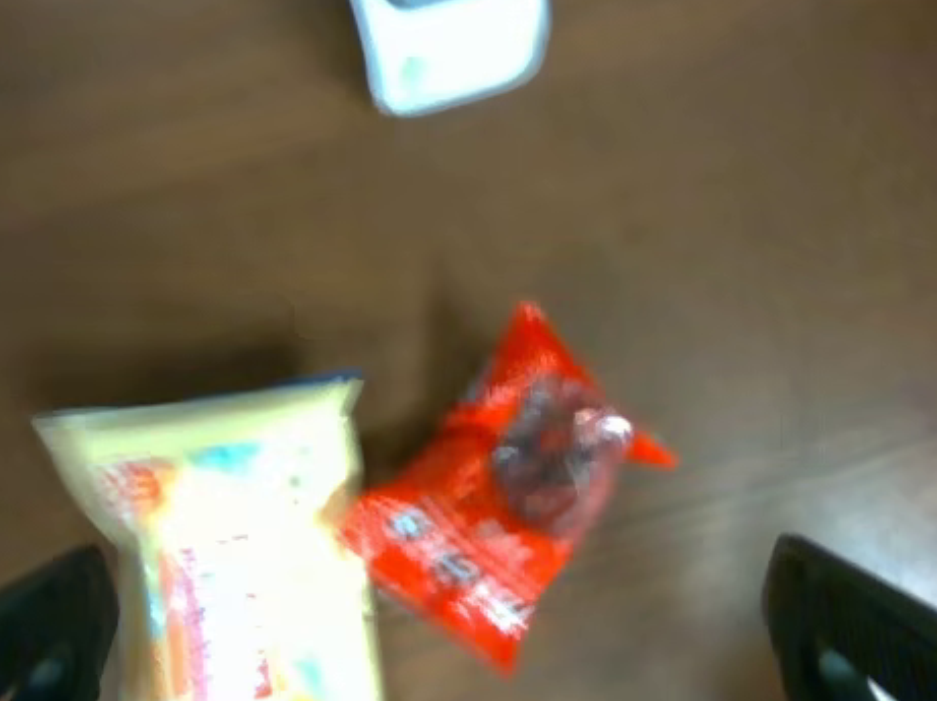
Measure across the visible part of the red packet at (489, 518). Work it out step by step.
Physical size ≈ 14.0 cm
Edge pixels: (415, 608), (596, 389)
Size in pixels = sqrt((596 - 415)^2 + (608 - 389)^2) = 284 px
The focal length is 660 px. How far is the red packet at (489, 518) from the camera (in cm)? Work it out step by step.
Depth = focal length * physical size / size in pixels = 660 * 14.0 / 284 = 32.5 cm
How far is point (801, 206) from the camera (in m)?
0.38
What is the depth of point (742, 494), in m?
0.36
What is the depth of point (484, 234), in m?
0.36
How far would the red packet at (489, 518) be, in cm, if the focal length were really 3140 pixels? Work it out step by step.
Depth = focal length * physical size / size in pixels = 3140 * 14.0 / 284 = 154.8 cm
